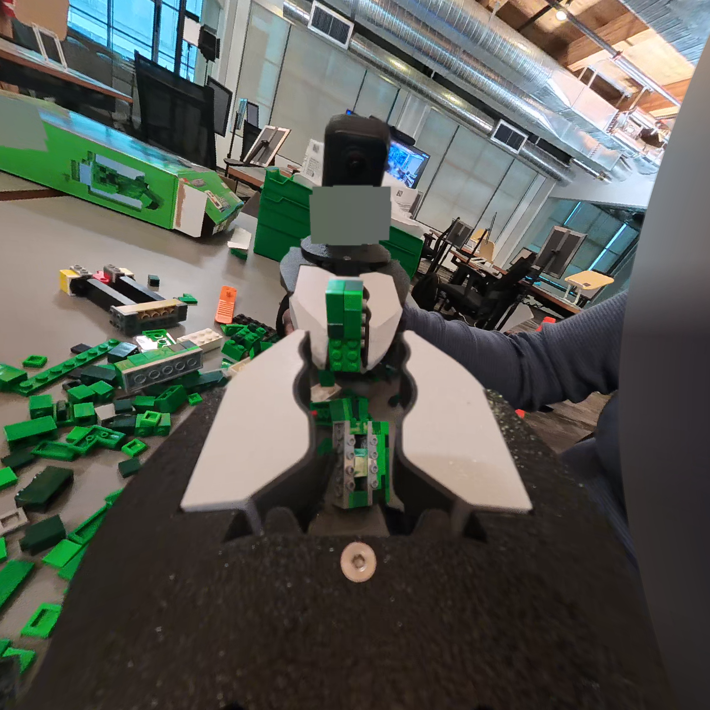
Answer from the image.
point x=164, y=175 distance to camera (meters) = 0.4
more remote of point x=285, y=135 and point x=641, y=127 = point x=641, y=127
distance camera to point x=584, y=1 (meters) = 3.1
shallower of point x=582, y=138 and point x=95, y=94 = point x=95, y=94
